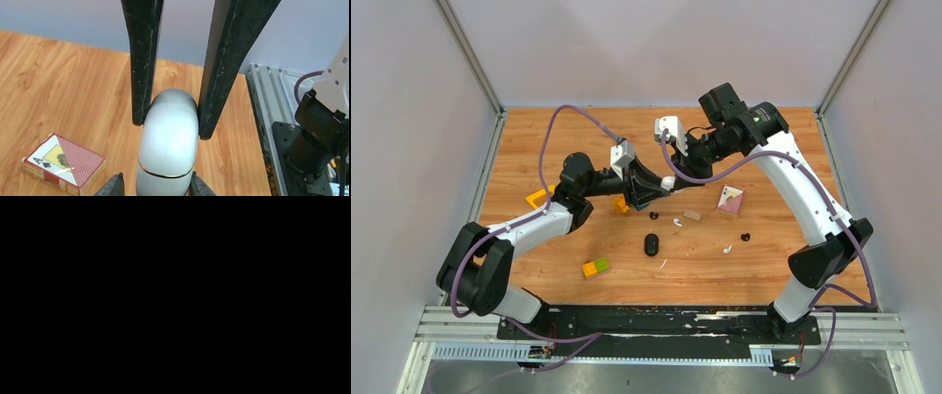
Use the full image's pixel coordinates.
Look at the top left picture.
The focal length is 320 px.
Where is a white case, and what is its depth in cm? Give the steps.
Pixel: (166, 157)
Opposite edges: (140, 147), (196, 156)
Apparent size = √((196 − 140)² + (156 − 147)²) = 57 px
True size ≈ 2.1 cm
Distance = focal length × true size ÷ apparent size = 320 × 2.1 ÷ 57 = 11.8 cm
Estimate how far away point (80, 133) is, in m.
0.505
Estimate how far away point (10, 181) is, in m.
0.422
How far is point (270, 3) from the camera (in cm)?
10.2
